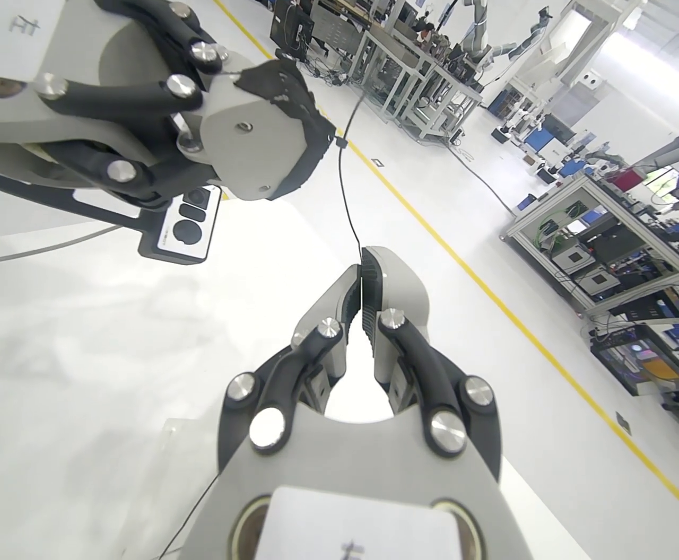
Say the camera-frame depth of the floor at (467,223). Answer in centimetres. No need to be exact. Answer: 263 cm.
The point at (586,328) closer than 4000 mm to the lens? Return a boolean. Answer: True
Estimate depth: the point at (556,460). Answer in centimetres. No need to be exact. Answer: 134 cm.
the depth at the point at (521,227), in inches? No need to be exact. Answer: 106 in.
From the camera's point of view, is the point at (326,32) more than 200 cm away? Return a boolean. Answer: True
